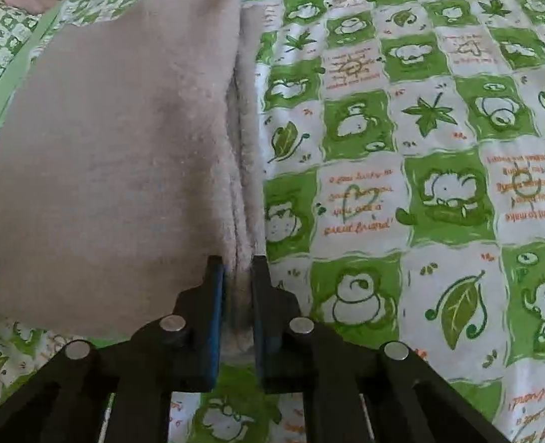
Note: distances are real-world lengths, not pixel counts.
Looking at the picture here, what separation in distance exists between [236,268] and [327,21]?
204mm

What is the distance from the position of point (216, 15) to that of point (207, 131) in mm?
102

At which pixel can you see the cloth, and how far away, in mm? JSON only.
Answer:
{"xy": [118, 166], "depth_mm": 133}

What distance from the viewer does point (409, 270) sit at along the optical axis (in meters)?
0.11

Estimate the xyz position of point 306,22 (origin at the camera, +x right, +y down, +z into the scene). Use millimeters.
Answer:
(32, -159, 214)

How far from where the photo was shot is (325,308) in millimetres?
118

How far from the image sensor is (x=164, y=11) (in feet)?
0.61

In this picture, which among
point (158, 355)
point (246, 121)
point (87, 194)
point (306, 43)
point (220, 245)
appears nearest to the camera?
point (158, 355)

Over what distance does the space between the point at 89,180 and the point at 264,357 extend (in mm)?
121

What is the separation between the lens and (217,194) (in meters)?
0.12

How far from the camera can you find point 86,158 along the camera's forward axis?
13.9 cm

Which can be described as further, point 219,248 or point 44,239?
point 44,239

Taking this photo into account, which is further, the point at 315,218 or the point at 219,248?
the point at 315,218

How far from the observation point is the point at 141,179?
128 millimetres

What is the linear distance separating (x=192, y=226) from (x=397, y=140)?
4.05 inches

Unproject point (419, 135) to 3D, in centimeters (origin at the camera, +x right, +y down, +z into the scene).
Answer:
(7.2, -3.9, 13.5)

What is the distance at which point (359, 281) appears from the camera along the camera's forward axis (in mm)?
117

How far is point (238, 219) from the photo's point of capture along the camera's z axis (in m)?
0.12
